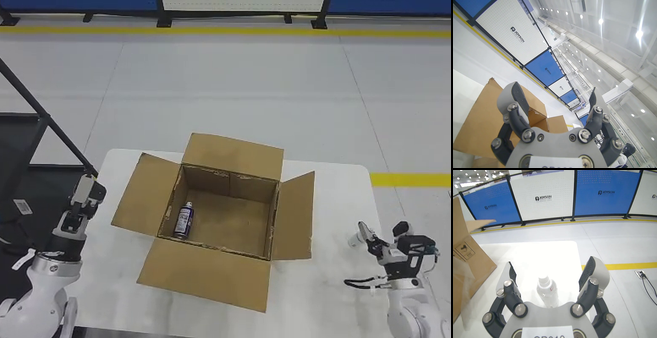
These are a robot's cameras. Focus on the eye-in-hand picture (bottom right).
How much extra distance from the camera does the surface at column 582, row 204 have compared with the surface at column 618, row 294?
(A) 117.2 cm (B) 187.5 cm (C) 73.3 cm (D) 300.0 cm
A
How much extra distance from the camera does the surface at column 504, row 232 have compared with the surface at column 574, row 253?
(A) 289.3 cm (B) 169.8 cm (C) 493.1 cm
B
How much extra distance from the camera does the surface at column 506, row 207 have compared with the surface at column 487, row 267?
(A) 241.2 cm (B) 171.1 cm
B
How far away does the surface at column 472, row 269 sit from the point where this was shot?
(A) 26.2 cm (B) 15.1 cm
A
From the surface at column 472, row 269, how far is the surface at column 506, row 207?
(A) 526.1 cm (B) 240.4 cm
B
